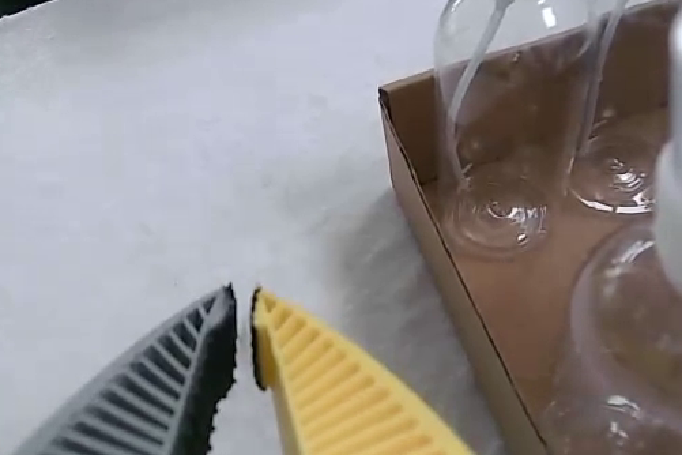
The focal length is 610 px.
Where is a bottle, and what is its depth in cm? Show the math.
Position in the image: (511, 86)
Edges: (435, 60), (586, 66)
Span in pixels = sqrt((586 - 435)^2 + (66 - 60)^2) = 151 px
True span ≈ 4.3 cm
Distance = focal length * true span / span in pixels = 610 * 4.3 / 151 = 17.4 cm
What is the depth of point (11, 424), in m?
0.214
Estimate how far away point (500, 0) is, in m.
0.152
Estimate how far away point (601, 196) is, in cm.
22.1
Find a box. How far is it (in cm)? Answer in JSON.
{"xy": [508, 307], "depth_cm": 20.3}
